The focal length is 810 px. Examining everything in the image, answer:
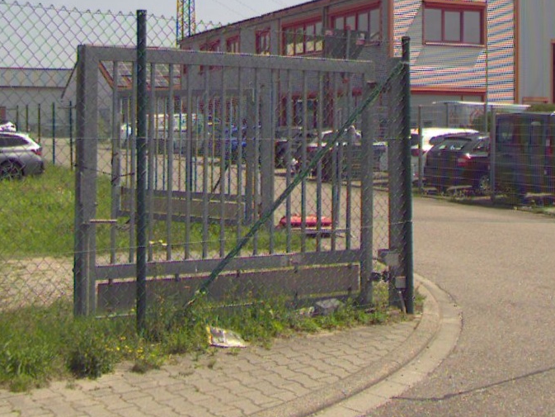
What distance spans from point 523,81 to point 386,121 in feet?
95.2

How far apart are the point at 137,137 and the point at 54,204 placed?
1046 cm

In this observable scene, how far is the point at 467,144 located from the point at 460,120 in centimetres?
468

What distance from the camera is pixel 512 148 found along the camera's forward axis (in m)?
18.3

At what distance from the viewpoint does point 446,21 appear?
3619 centimetres

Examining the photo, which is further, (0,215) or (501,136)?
(501,136)

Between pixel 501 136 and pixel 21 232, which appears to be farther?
pixel 501 136

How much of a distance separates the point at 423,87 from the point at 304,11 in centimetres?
701

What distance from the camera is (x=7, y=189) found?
17.5 meters

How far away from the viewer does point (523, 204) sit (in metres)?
16.9

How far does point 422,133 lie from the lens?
22707 mm

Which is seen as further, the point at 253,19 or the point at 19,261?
the point at 253,19

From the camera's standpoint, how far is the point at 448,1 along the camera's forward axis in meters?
32.0

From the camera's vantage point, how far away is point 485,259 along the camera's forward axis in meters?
9.52

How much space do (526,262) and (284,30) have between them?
30762mm

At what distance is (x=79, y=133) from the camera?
18.2ft

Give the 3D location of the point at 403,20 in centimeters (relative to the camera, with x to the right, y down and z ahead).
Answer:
(476, -691, 3095)

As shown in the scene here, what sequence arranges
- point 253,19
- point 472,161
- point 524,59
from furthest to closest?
point 253,19 > point 524,59 > point 472,161

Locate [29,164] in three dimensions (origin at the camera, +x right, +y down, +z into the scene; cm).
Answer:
(-667, -111, 2130)

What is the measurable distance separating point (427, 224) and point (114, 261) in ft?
18.1

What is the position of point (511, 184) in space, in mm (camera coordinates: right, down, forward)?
(4951, -532, 17900)

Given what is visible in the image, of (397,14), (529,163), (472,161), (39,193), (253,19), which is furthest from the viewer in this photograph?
(253,19)

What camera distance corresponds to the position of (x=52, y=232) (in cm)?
1132
